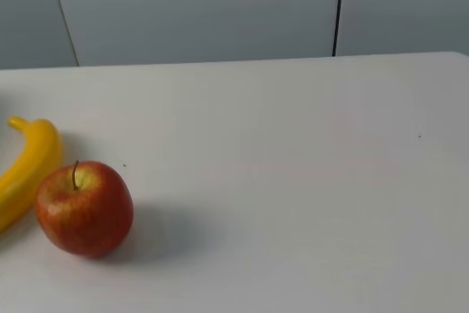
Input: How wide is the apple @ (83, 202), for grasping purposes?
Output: Close to 7.7 centimetres.
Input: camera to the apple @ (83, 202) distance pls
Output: 41.8 centimetres from the camera.
